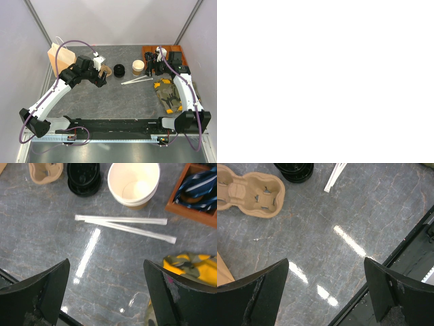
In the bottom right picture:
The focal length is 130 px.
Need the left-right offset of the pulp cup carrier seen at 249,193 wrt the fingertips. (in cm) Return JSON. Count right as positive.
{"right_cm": -19.0}

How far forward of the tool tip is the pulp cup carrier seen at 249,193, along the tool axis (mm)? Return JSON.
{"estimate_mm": 224}

